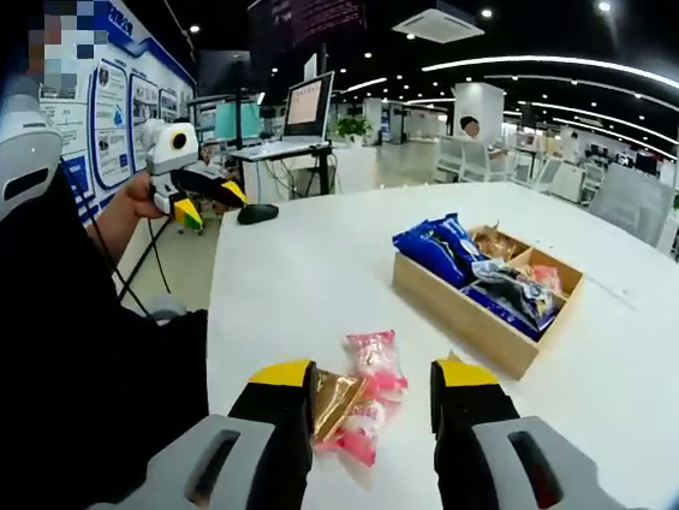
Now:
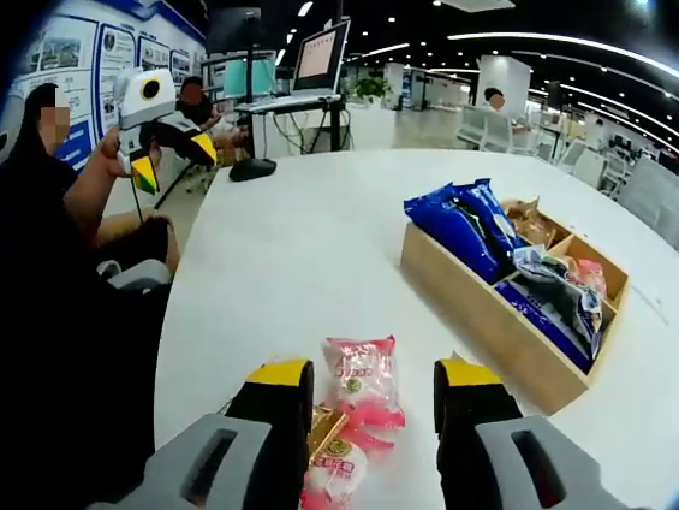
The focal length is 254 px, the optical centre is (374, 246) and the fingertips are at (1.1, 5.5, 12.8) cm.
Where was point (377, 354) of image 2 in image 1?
[383, 341]
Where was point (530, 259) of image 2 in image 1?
[488, 268]
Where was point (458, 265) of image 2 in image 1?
[436, 279]
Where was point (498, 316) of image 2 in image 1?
[466, 311]
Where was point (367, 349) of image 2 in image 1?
[375, 338]
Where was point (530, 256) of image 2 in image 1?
[488, 267]
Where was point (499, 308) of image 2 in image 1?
[467, 305]
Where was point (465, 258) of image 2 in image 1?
[441, 273]
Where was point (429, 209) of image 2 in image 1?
[411, 241]
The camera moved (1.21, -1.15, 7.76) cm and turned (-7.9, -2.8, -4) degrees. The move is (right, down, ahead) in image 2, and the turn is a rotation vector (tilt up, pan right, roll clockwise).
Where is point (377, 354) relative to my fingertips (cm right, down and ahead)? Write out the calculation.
In image 1: (383, 341)
Lens distortion: small
Without the rotation = (383, 341) rotated by (7.9, 2.8, 4) degrees = (390, 304)
Parallax in y = 304 − 354 = -50 px
Pixels from centre = 304 − 246 = 58 px
Depth = (focal length × move down − pixels from centre × move ahead) ÷ parallax = (254 × (-1.15) − 58 × 7.76) ÷ (-50) = (-292.1 − 450.08) ÷ (-50) = -742.18 ÷ (-50) = 14.8 cm
Right of the camera ≈ 0.2 cm
Down from the camera ≈ 6.7 cm
From the fingertips = (right, down, depth) − fingertips = (0.2, 6.7, 14.8) − (1.1, 5.5, 12.8) = (-0.9, 1.2, 2.0) cm
If I closed now, would that point be between the fingertips? no
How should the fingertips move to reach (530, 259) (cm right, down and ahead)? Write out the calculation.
In image 1: (488, 268)
Lens distortion: too large to triangulate
Depth ≈ 17.7 cm
Right of the camera ≈ 12.6 cm
Down from the camera ≈ 1.0 cm
From the fingertips = (right, down, depth) − fingertips = (12.6, 1.0, 17.7) − (1.1, 5.5, 12.8) = (11.5, -4.5, 4.9) cm
If I closed now, would that point be between the fingertips? no
